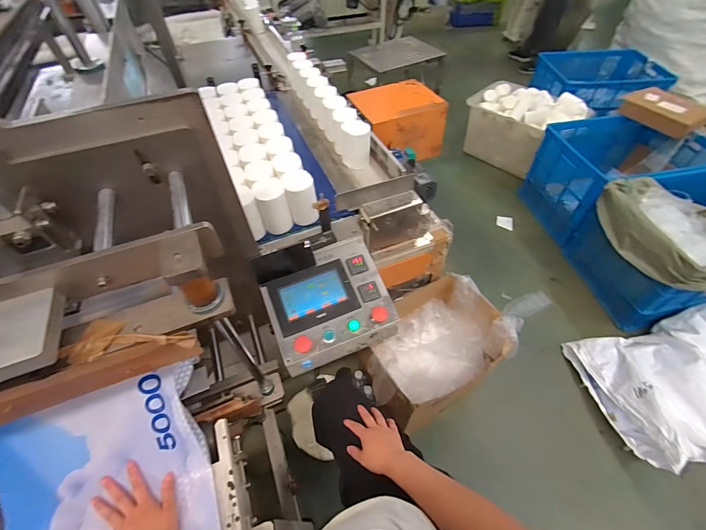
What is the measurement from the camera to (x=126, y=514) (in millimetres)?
534

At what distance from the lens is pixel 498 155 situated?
2.45 metres

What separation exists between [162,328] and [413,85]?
1308 millimetres

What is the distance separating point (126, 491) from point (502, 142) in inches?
104.83

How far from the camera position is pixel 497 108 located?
2308 millimetres

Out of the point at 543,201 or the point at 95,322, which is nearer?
the point at 95,322

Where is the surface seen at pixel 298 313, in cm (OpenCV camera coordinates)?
(-13.6, 12.0, 81.9)

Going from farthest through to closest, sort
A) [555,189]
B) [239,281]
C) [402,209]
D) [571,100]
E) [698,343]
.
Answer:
1. [571,100]
2. [555,189]
3. [698,343]
4. [402,209]
5. [239,281]

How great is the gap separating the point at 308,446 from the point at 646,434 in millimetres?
1342

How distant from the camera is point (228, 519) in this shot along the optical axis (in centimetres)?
55.1

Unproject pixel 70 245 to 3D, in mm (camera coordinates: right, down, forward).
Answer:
(-485, -33, 563)

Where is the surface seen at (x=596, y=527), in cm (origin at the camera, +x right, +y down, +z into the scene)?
(94.8, 101.9, 127.0)

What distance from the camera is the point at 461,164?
2.68 metres

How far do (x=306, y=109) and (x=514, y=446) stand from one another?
172.4cm

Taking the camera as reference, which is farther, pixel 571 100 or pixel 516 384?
pixel 571 100

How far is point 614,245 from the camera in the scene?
4.989ft

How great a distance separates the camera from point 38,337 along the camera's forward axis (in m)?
0.39

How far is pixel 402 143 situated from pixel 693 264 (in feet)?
4.14

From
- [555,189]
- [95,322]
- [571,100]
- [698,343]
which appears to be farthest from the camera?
[571,100]

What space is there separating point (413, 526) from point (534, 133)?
2360mm

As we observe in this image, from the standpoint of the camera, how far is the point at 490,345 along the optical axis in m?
1.23

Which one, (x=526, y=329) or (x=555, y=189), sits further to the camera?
(x=555, y=189)

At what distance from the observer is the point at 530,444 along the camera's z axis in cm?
143.8
